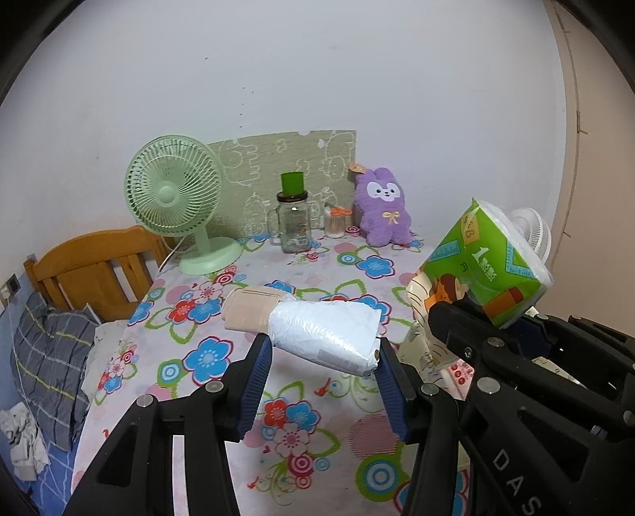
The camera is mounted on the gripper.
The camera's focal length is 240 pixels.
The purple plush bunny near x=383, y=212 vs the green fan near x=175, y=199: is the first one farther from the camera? Yes
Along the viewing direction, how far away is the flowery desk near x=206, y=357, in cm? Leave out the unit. 32.8
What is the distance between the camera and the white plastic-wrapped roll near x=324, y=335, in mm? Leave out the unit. 108
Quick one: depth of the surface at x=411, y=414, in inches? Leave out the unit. 2.6
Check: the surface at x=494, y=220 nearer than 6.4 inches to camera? Yes
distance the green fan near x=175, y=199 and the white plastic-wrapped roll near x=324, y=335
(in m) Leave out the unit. 0.427
